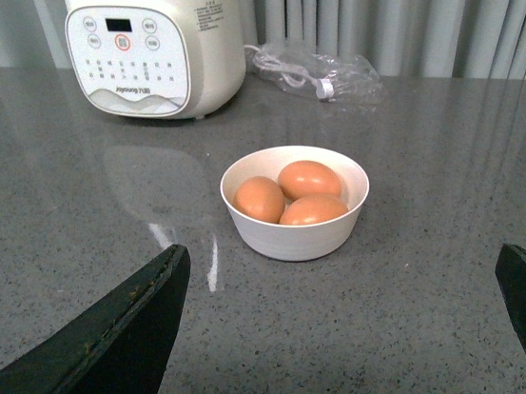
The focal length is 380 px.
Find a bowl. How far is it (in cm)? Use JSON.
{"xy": [280, 242], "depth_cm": 26.9}
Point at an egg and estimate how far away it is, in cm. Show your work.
Pixel: (314, 208)
Opposite edges: (282, 215), (343, 202)
Size in pixels = √((343 − 282)² + (215 − 202)²) = 62 px
Physical size ≈ 4.8 cm
Depth = focal length × physical size ÷ size in pixels = 380 × 4.8 ÷ 62 = 29.4 cm
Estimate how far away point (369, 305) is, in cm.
25.6
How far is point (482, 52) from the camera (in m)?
0.689
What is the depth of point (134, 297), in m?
0.076
